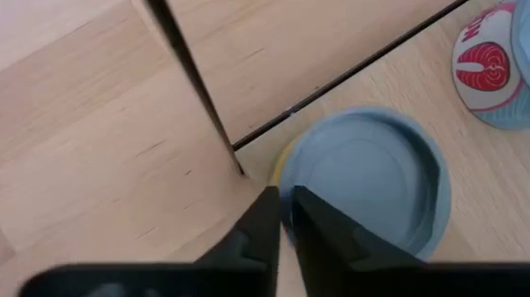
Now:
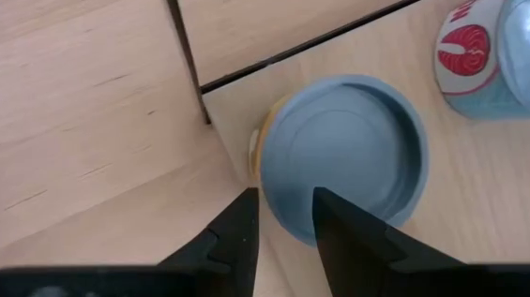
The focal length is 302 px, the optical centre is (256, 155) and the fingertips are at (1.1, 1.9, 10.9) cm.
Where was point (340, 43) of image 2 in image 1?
[357, 81]
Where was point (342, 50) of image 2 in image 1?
[360, 86]
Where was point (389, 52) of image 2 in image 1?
[406, 81]
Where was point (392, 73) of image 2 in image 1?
[413, 98]
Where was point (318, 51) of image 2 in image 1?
[337, 93]
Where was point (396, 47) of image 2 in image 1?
[412, 74]
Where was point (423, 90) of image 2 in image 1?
[449, 109]
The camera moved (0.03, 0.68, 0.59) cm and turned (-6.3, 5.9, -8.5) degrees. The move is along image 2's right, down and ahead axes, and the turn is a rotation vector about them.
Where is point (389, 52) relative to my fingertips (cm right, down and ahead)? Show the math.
Match in image 1: (406, 81)
Lens distortion: small
Corrected for the turn = (406, 81) rotated by (6.3, -5.9, 8.5) degrees = (384, 70)
Shift in y = 70 - 52 = 18 px
Pixels from centre = 70 - 155 = -85 px
Depth = (focal length × move down - pixels from centre × move ahead) / shift = (302 × 0.68 - (-85) × 0.59) / 18 = (205.36 - (-50.15)) / 18 = 255.51 / 18 = 14.2 cm
Right of the camera = (x - centre x) × depth / focal length = (389 - 256) × 14.2 / 302 = 6.3 cm
Down from the camera = (y - centre y) × depth / focal length = (52 - 155) × 14.2 / 302 = -4.8 cm
Offset = (right, down, depth) - fingertips = (6.3, -4.8, 14.2) - (1.1, 1.9, 10.9) = (5.2, -6.7, 3.3) cm
Between the fingers? no
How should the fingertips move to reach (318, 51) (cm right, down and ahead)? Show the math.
Match in image 1: (337, 93)
Lens distortion: small
Corrected for the turn = (337, 93) rotated by (6.3, -5.9, 8.5) degrees = (317, 70)
Shift in y = 70 - 51 = 19 px
Pixels from centre = 70 - 155 = -85 px
Depth = (focal length × move down - pixels from centre × move ahead) / shift = (302 × 0.68 - (-85) × 0.59) / 19 = (205.36 - (-50.15)) / 19 = 255.51 / 19 = 13.4 cm
Right of the camera = (x - centre x) × depth / focal length = (318 - 256) × 13.4 / 302 = 2.8 cm
Down from the camera = (y - centre y) × depth / focal length = (51 - 155) × 13.4 / 302 = -4.6 cm
Offset = (right, down, depth) - fingertips = (2.8, -4.6, 13.4) - (1.1, 1.9, 10.9) = (1.7, -6.5, 2.5) cm
Between the fingers? no
